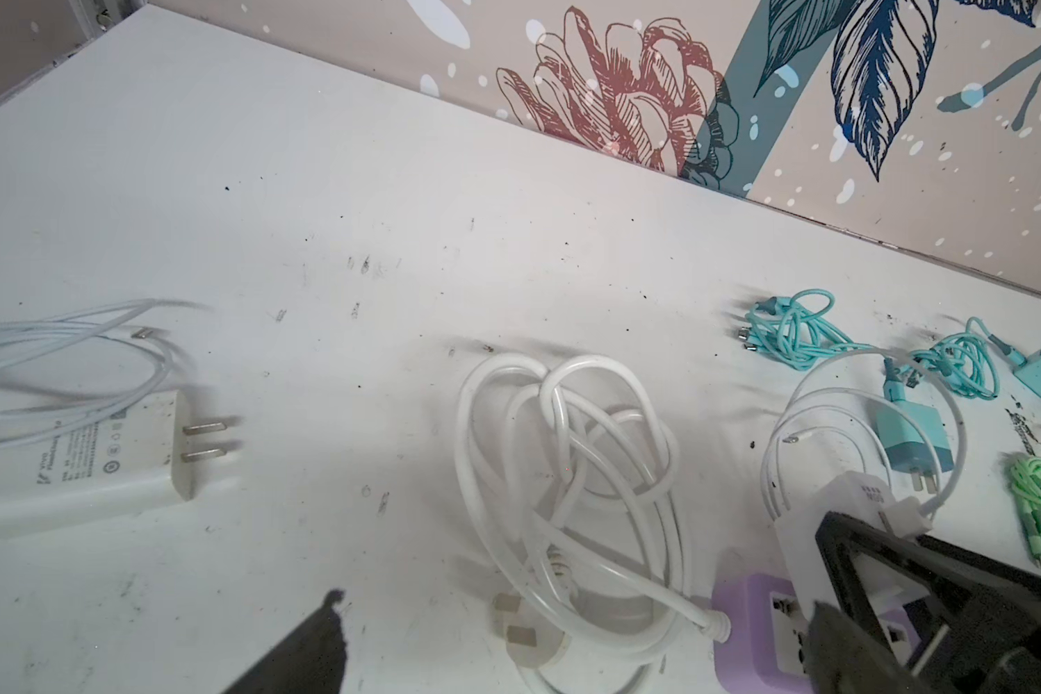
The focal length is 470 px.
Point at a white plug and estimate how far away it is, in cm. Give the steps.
Position in the image: (113, 468)
Edges: (88, 425), (106, 517)
Size in the image = √((106 − 88)² + (517 − 425)²) = 94 px
True size ≈ 3.6 cm
Distance from the camera = focal length × true size / size in the image = 470 × 3.6 / 94 = 18.0 cm
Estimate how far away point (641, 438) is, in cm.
30.4
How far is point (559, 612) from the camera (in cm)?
22.0
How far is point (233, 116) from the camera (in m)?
0.349
